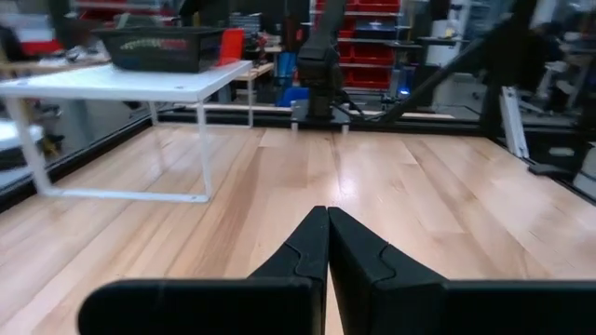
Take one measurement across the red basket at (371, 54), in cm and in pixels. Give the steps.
Real size ≈ 46.7 cm
Edge pixels: (352, 53), (393, 55)
Size in the image = √((393 - 352)² + (55 - 53)²) = 41 px
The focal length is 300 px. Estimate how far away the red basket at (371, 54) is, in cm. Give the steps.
Distance from the camera = focal length × real size / size in the image = 300 × 46.7 / 41 = 341.7 cm
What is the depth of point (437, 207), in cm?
37.9
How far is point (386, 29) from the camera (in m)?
3.370
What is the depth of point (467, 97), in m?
3.222
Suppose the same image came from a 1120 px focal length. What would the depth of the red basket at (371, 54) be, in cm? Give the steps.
Distance from the camera = focal length × real size / size in the image = 1120 × 46.7 / 41 = 1275.7 cm
